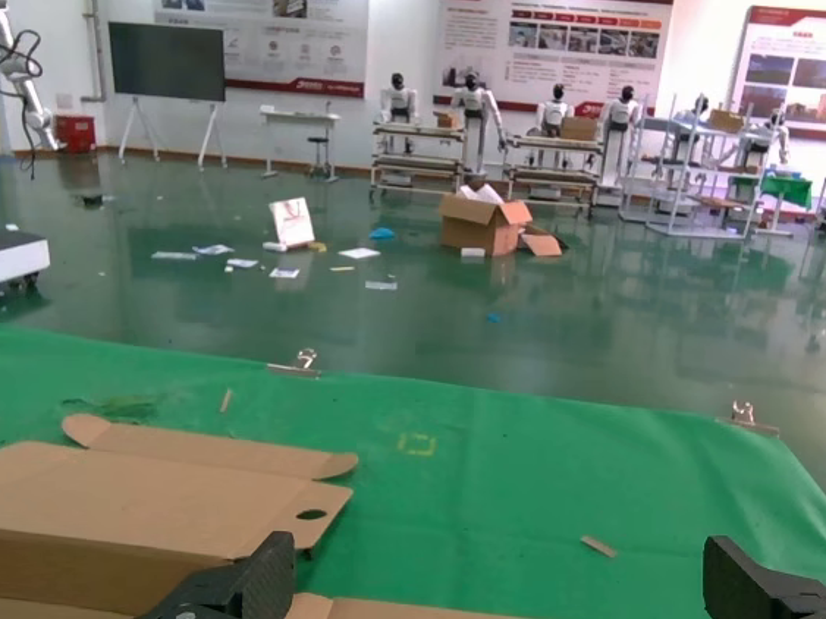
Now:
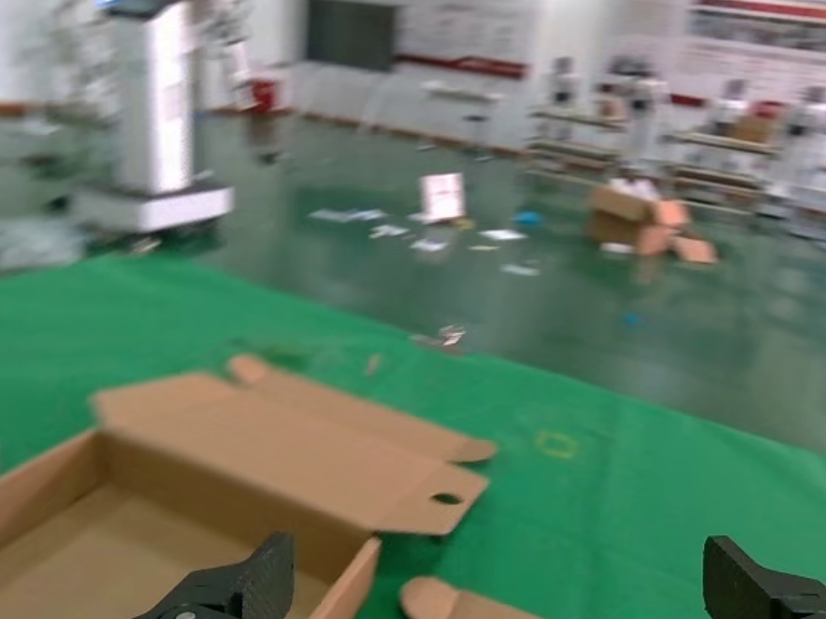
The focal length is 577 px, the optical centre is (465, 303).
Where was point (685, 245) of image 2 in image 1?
[535, 241]
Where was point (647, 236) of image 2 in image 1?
[500, 237]
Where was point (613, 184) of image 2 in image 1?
[461, 191]
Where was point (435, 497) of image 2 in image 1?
[299, 516]
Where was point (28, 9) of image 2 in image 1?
out of view
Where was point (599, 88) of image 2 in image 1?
[435, 101]
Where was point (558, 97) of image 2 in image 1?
[396, 112]
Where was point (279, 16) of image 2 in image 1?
[83, 46]
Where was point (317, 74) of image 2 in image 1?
[135, 106]
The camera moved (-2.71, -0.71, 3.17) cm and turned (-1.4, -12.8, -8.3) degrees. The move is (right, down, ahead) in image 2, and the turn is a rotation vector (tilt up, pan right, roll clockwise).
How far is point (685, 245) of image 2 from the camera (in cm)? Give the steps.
Match in image 1: (535, 241)
Lens distortion: small
With the camera's turn undone = (535, 241) rotated by (1.4, 12.8, 8.3) degrees = (682, 244)
Parallax in x = 682 − 685 = -3 px, too small to triangulate
Estimated depth ≈ 424.4 cm
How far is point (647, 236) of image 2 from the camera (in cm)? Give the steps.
Match in image 1: (500, 237)
Lens distortion: small
With the camera's turn undone = (500, 237) rotated by (1.4, 12.8, 8.3) degrees = (644, 235)
Parallax in x = 644 − 647 = -3 px, too small to triangulate
Estimated depth ≈ 403.4 cm
